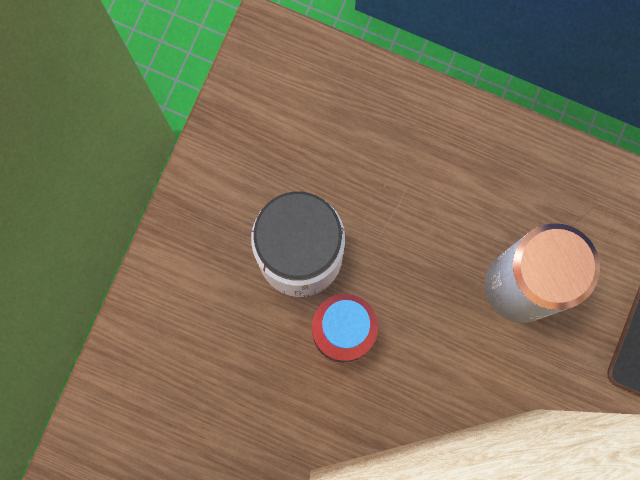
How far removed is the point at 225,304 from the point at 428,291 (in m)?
0.146

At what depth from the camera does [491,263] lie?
0.854m

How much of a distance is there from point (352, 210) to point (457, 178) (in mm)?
80

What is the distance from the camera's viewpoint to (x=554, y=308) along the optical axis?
2.359ft

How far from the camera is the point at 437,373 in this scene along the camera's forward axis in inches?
33.22

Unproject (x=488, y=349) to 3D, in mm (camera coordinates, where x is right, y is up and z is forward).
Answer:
(120, -78, 846)

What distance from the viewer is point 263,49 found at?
2.871 ft

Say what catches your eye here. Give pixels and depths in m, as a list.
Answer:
- bottle [344, 328]: 0.745 m

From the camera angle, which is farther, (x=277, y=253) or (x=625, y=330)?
(x=625, y=330)

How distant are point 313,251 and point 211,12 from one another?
1094 millimetres

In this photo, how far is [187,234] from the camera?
0.857 metres

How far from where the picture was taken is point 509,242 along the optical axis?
856 millimetres

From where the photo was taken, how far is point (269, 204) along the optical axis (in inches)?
29.39

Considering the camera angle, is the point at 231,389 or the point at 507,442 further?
the point at 231,389

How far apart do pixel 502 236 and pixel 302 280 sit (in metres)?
0.176

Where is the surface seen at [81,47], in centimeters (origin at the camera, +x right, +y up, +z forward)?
(-22.9, 18.5, 114.3)

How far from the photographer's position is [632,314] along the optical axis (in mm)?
842

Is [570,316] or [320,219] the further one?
[570,316]
